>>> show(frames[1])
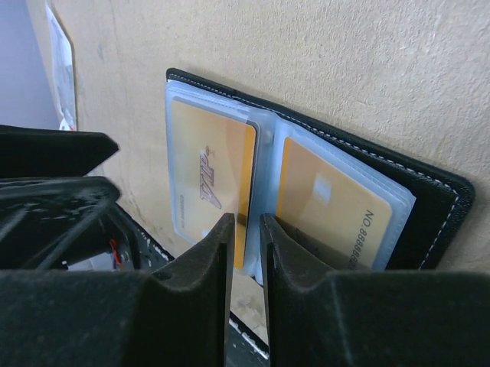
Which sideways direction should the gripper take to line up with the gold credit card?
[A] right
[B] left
A
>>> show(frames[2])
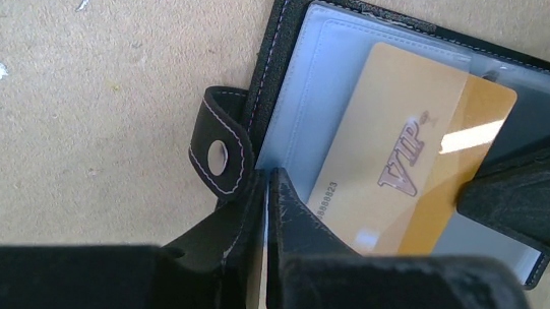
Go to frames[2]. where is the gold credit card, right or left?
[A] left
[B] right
B
